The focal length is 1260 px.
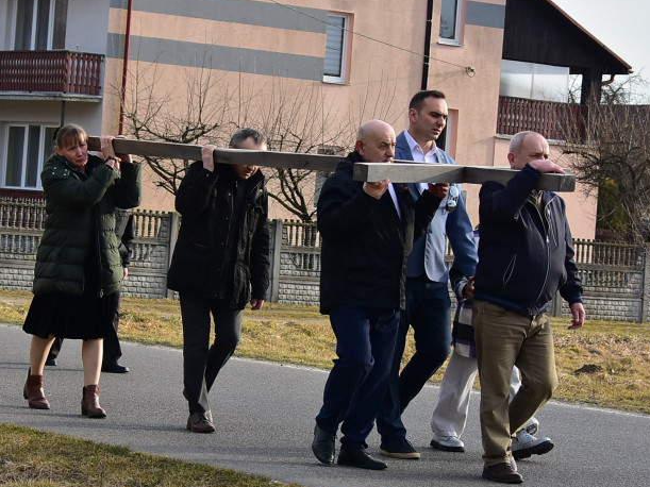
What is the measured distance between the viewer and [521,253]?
7.36 m

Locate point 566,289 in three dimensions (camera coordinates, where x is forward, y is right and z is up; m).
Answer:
(7.95, 1.51, -0.29)

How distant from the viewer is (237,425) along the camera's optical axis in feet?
29.5

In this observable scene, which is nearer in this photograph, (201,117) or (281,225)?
(281,225)

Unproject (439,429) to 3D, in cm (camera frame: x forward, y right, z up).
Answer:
(859, 78, -126)

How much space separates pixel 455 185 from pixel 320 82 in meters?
26.0

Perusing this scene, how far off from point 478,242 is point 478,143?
2862 cm

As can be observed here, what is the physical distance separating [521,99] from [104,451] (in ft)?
105

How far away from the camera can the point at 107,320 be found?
8.83 m

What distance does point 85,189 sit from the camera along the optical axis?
27.8 ft

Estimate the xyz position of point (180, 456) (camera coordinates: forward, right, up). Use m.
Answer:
(7.62, -0.88, -1.29)

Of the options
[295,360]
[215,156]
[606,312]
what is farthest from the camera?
[606,312]

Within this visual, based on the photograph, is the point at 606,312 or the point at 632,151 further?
the point at 632,151

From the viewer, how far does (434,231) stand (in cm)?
806

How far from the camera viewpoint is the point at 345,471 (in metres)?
7.52

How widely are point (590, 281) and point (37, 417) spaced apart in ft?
79.6

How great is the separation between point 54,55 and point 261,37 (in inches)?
212

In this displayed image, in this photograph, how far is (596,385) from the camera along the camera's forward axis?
566 inches

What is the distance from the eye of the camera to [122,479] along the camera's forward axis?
6.80 metres

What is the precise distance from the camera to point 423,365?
835 cm

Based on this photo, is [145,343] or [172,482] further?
[145,343]

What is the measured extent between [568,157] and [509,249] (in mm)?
33560

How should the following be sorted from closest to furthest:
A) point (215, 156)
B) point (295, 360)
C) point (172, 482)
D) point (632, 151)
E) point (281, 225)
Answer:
point (172, 482) < point (215, 156) < point (295, 360) < point (281, 225) < point (632, 151)
